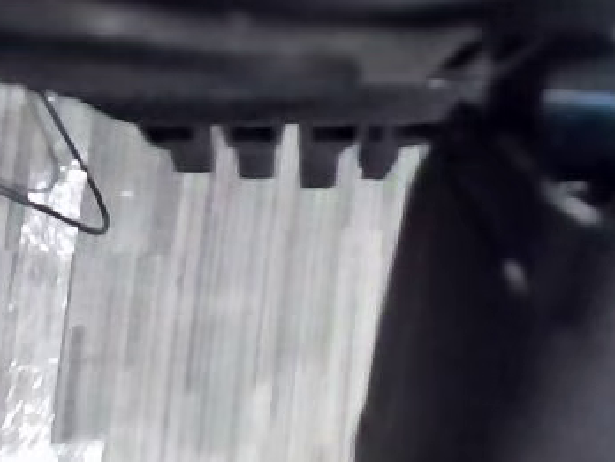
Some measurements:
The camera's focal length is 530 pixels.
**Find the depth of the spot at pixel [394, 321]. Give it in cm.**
About 6.8 centimeters.

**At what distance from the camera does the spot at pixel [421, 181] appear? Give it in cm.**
About 6.4 centimeters.

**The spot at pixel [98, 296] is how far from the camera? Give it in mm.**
About 654 millimeters.

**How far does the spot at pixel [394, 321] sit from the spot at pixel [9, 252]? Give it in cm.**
About 63.4 centimeters.

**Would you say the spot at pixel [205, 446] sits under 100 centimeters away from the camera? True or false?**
True.

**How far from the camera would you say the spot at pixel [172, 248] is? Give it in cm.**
About 69.9 centimeters.

